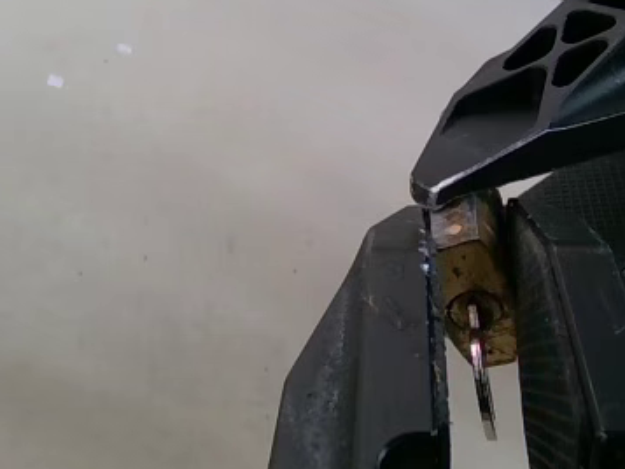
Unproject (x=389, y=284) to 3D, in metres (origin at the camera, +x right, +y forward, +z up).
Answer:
(0.008, 0.074, -0.005)

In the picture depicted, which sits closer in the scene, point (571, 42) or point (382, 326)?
point (382, 326)

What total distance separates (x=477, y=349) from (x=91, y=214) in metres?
0.132

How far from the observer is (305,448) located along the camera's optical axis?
0.063 metres

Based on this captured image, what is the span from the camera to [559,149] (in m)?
0.091

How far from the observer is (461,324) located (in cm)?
9.5

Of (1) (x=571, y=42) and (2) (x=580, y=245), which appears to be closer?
(2) (x=580, y=245)

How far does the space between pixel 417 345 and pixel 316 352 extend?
1.1 cm

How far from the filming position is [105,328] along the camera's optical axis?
175mm

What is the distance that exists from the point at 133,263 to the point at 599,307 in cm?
14.5

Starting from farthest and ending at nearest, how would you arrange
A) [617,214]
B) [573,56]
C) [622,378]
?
1. [617,214]
2. [573,56]
3. [622,378]

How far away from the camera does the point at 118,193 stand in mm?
205

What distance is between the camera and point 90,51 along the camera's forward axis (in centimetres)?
24.2

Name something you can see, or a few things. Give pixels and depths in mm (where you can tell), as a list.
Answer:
- brass padlock (473, 266): 91 mm
- key (480, 389)

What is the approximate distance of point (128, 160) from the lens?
0.216m

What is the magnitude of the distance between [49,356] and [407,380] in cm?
12.2

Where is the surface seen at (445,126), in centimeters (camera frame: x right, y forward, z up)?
(1.9, 9.9, 1.6)

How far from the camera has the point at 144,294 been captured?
0.611 feet
